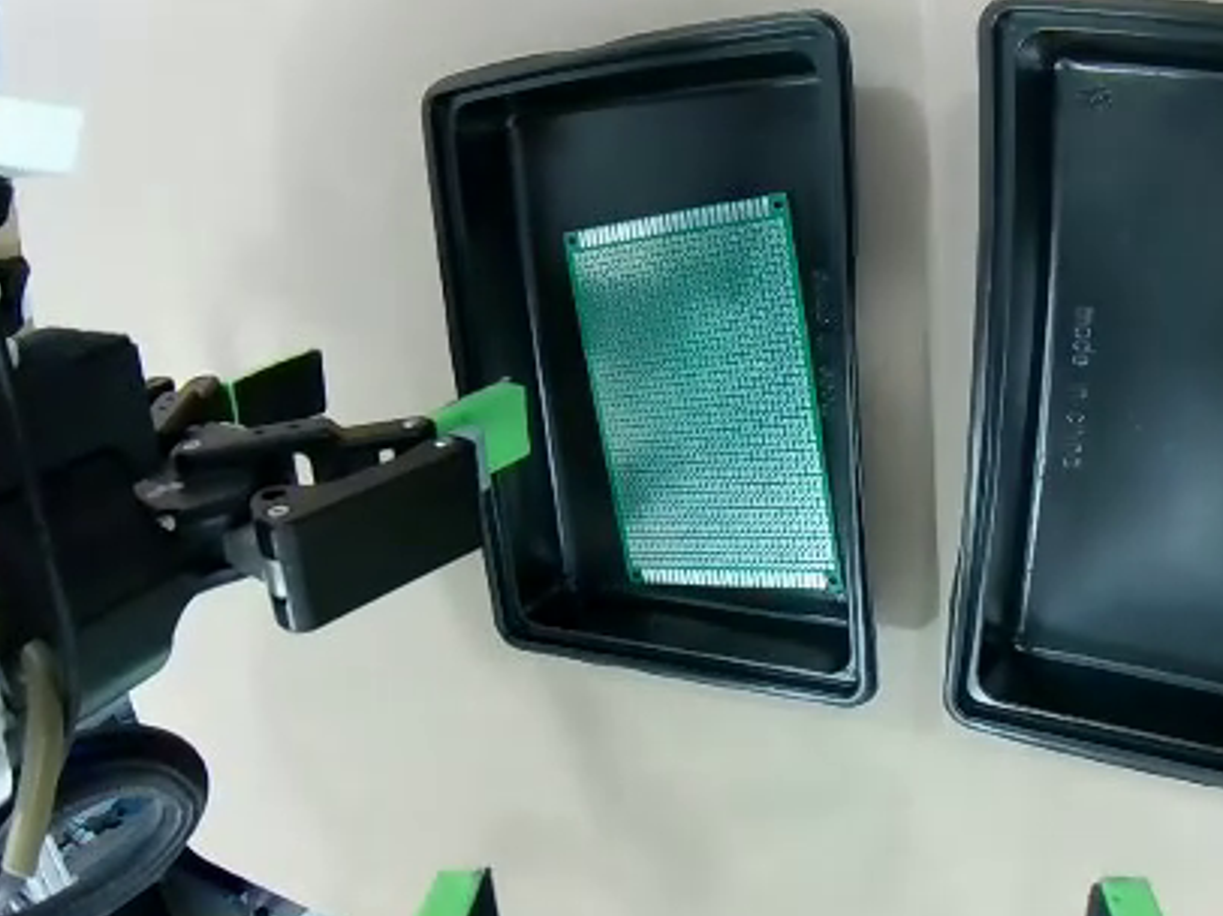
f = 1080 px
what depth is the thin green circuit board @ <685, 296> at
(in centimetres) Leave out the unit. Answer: 31.9
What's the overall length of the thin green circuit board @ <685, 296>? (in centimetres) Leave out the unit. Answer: 12.0
